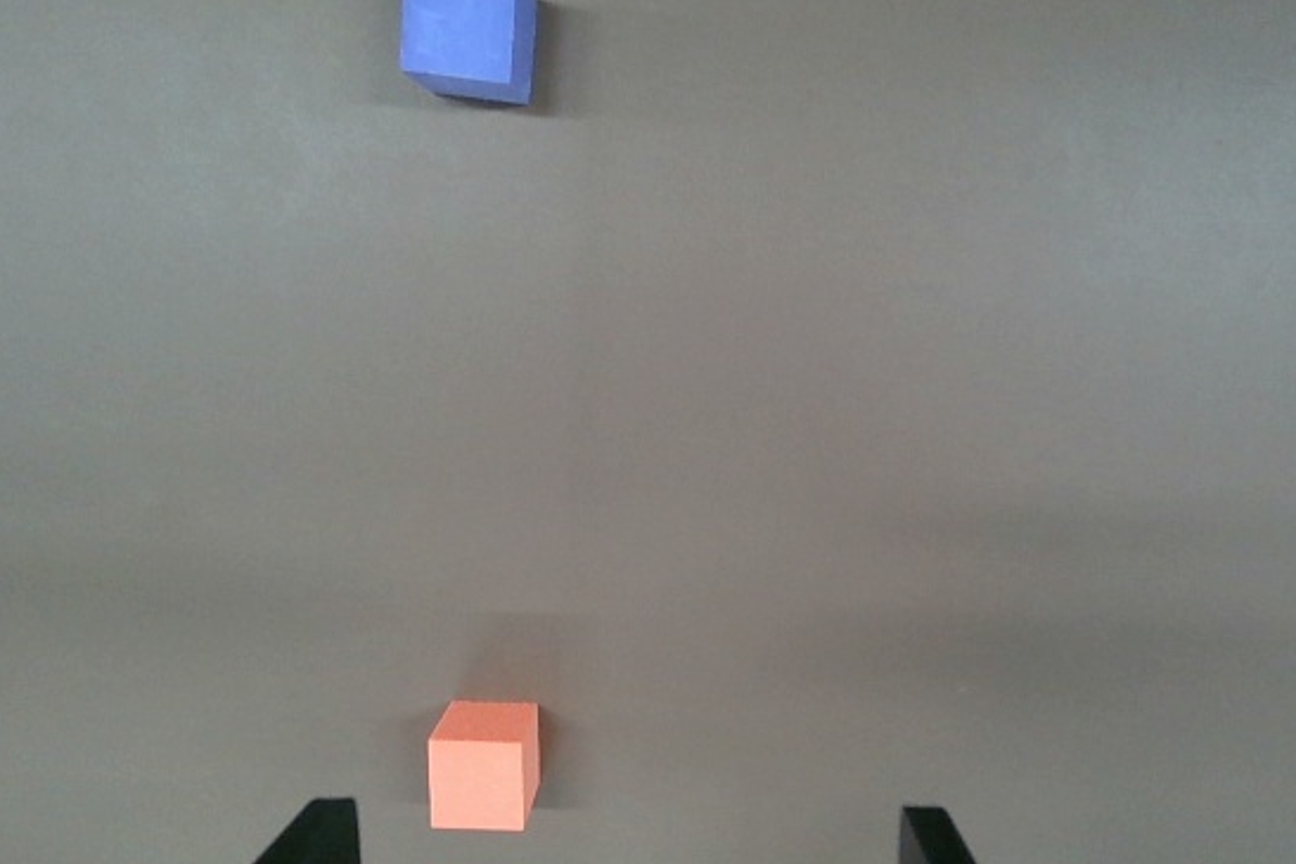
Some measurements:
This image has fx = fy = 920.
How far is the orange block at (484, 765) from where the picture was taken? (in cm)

58.3cm.

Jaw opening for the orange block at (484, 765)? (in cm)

7.4cm.

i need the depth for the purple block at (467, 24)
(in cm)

48.4cm.

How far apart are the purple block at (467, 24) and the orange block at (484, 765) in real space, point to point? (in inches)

17.1in.

